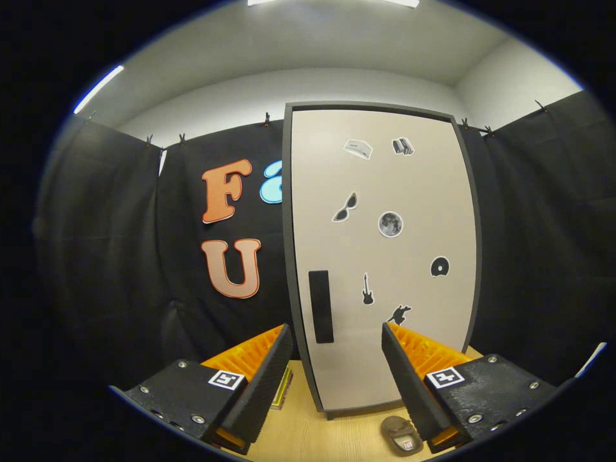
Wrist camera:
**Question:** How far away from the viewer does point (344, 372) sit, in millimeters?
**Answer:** 298 millimeters

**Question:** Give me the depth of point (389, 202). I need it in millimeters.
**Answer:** 311 millimeters

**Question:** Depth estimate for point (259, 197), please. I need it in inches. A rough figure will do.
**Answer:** 34 inches

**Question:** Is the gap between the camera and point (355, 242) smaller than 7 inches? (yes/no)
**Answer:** no

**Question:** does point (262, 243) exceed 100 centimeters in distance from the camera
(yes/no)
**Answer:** no

